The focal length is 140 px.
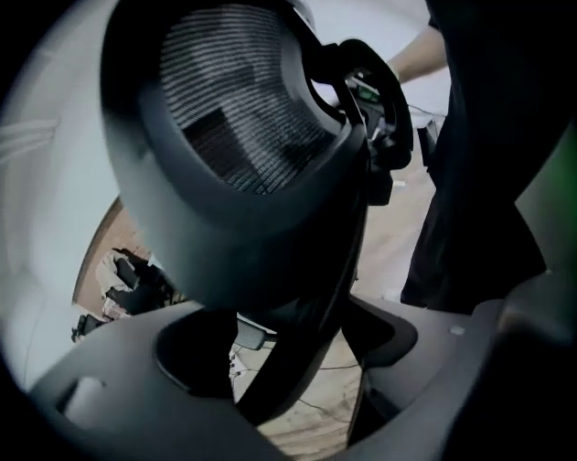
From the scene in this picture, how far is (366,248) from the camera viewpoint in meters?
1.135

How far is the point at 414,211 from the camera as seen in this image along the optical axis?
42.82 inches

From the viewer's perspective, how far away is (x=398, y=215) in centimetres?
115.7

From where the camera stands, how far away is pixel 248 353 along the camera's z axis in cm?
105.5

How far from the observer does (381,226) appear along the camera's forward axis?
1182 millimetres

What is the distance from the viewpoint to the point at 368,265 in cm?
103.5
